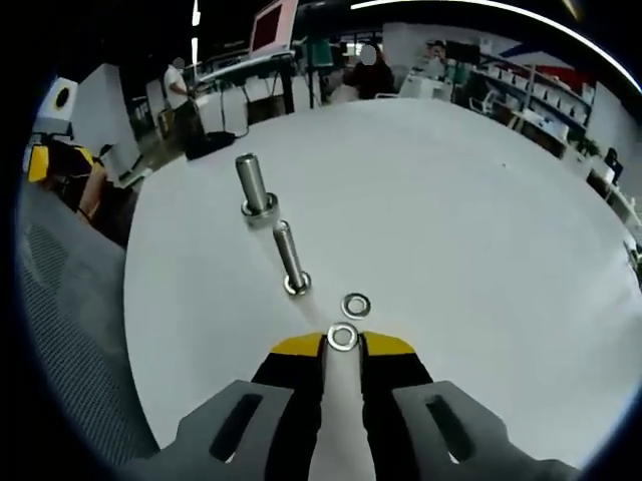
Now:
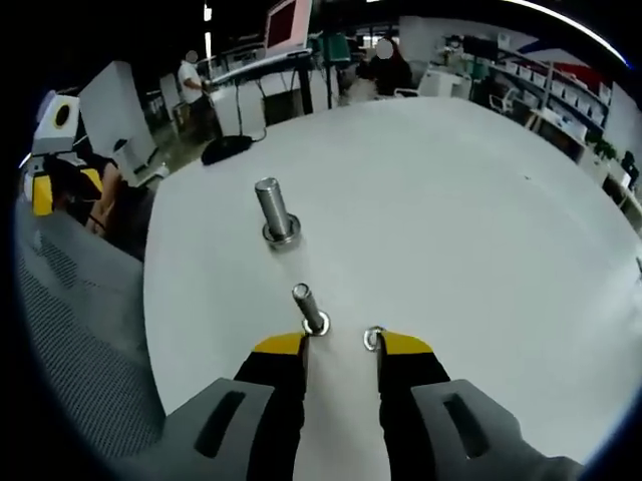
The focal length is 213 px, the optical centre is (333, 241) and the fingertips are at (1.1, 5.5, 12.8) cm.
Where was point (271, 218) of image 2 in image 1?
[249, 193]
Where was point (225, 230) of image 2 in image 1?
[206, 214]
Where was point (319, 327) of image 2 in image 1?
[301, 285]
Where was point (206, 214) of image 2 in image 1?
[188, 202]
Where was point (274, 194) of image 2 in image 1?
[252, 168]
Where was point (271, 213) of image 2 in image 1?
[249, 187]
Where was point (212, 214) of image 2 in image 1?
[194, 202]
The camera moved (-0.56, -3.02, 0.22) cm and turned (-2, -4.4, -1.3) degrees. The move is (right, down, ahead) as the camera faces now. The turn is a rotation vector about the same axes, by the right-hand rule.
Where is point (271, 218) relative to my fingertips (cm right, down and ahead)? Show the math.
In image 1: (249, 193)
Lens distortion: too large to triangulate
Depth by eye ~ 17.1 cm
Right of the camera = (x - centre x) * depth / focal length = (271 - 333) * 17.1 / 213 = -5.0 cm
Down from the camera = (y - centre y) * depth / focal length = (218 - 241) * 17.1 / 213 = -1.8 cm
From the fingertips = (right, down, depth) - fingertips = (-5.0, -1.8, 17.1) - (1.1, 5.5, 12.8) = (-6.1, -7.3, 4.3) cm
If I closed now, would that point be between the fingertips? no
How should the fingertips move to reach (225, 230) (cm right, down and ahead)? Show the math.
In image 1: (206, 214)
Lens distortion: too large to triangulate
Depth by eye ~ 22.2 cm
Right of the camera ~ -12.4 cm
Down from the camera ~ -1.2 cm
From the fingertips = (right, down, depth) - fingertips = (-12.4, -1.2, 22.2) - (1.1, 5.5, 12.8) = (-13.5, -6.7, 9.4) cm
If I closed now, would that point be between the fingertips? no
